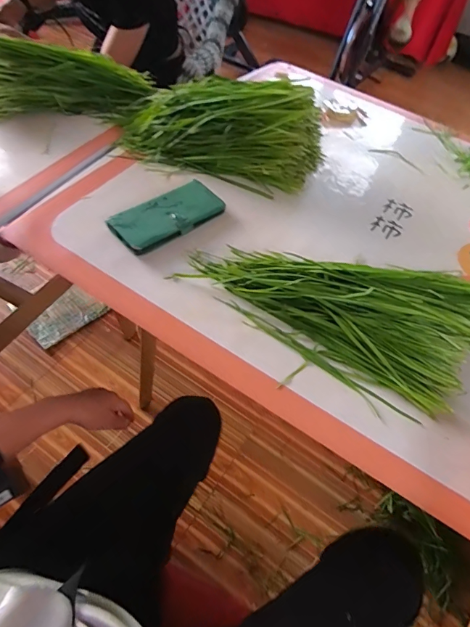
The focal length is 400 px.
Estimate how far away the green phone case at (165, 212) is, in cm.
58.0
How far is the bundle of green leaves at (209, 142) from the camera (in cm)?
65.7
